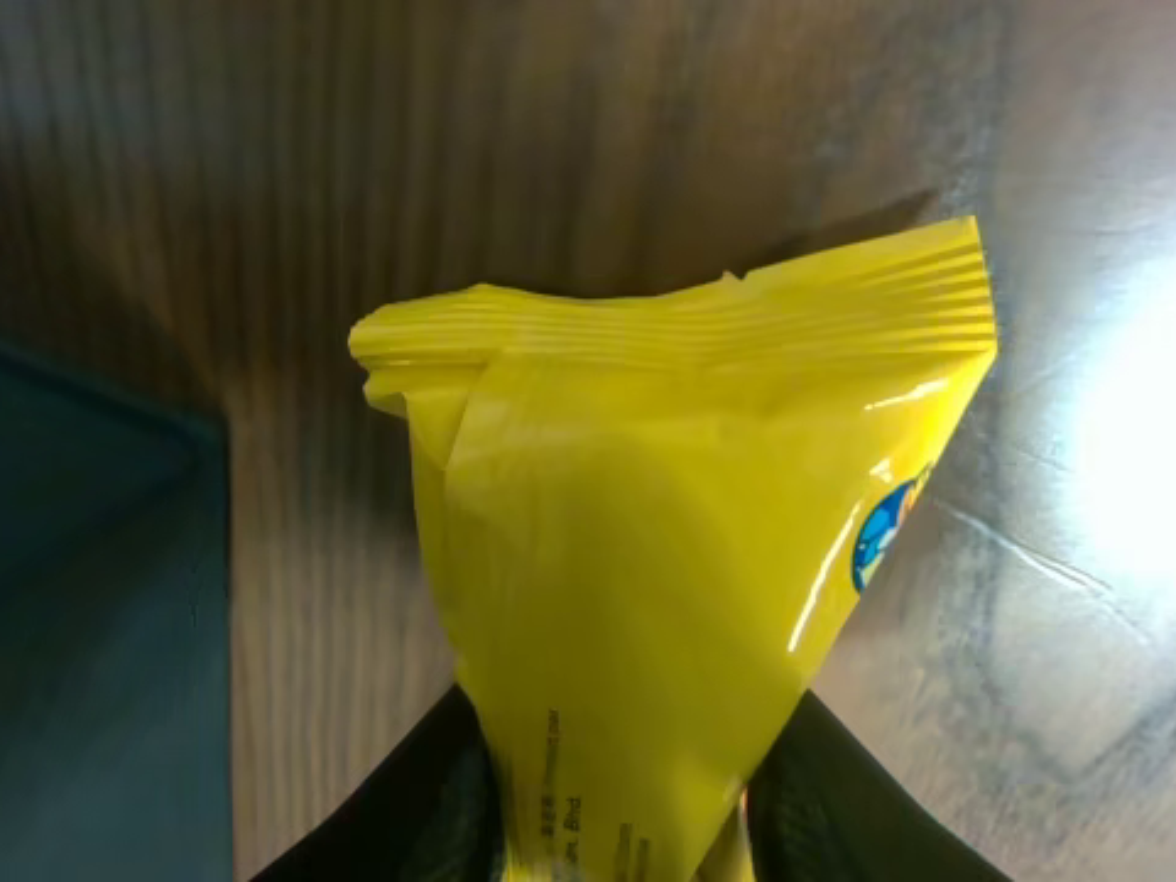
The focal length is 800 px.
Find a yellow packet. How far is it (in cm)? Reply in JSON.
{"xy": [682, 442], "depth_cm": 6.8}
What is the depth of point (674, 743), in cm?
7.2
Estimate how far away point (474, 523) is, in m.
0.072
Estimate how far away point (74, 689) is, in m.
0.096
